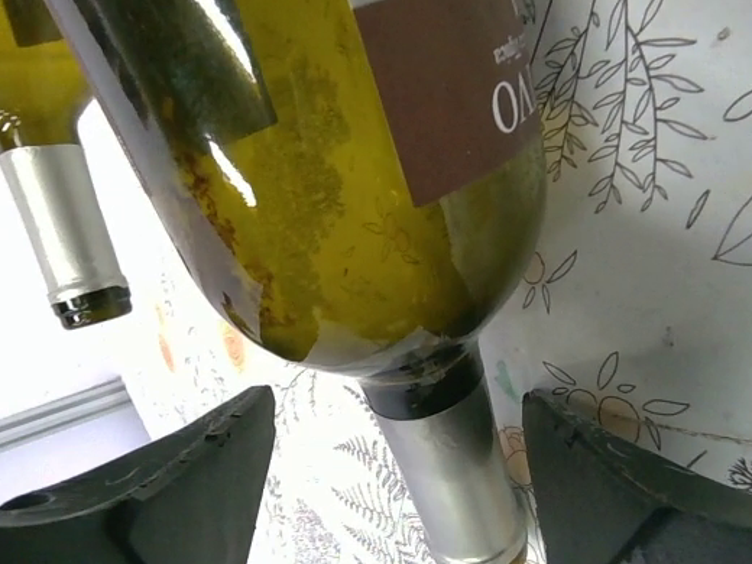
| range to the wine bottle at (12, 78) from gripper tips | 0.179 metres |
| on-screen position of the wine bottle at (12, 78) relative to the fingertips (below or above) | above |
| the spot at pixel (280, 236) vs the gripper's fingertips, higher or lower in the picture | higher |
